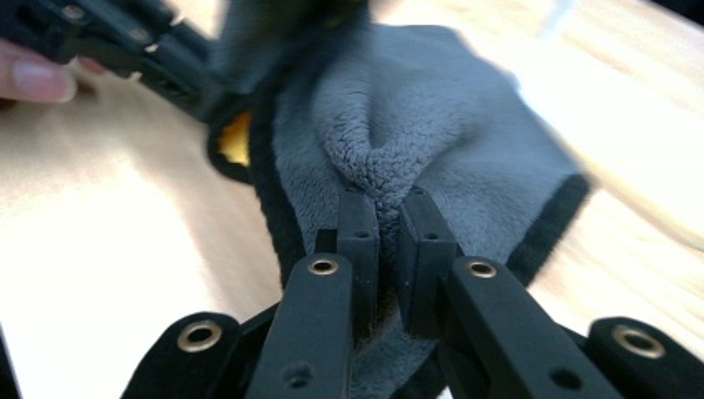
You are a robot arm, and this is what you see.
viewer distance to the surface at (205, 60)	175 mm
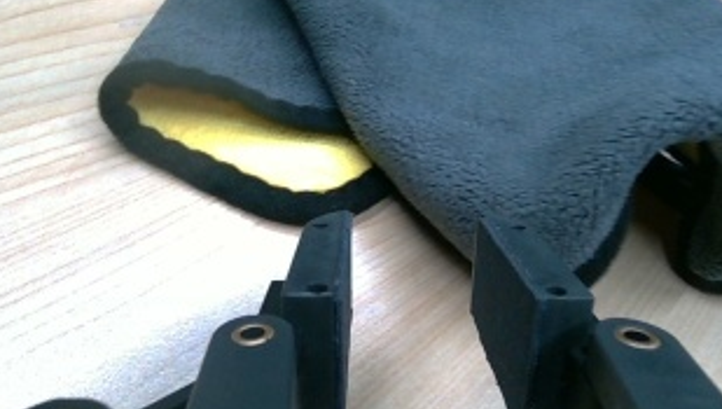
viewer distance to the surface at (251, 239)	143 mm
